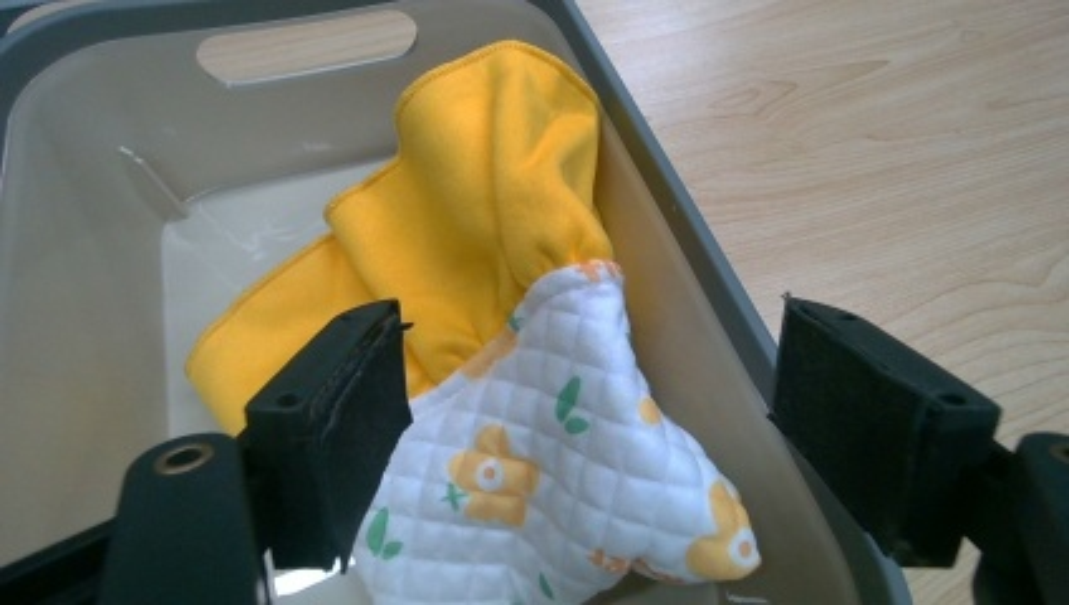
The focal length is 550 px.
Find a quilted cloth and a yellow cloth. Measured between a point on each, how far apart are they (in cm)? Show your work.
Quilted cloth: pixel (550, 490), depth ≈ 14.9 cm
Yellow cloth: pixel (472, 215), depth ≈ 16.0 cm
Gap across the image ≈ 8.0 cm
Depth gap = 16.0 − 14.9 = 1.1 cm
Total distance = √(gap across the image² + depth gap²) = √(8.0² + 1.1²) = 8.1 cm
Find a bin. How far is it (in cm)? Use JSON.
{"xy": [175, 170], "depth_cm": 23.3}
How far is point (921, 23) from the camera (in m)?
0.360
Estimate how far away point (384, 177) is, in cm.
18.9
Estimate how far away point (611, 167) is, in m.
0.186
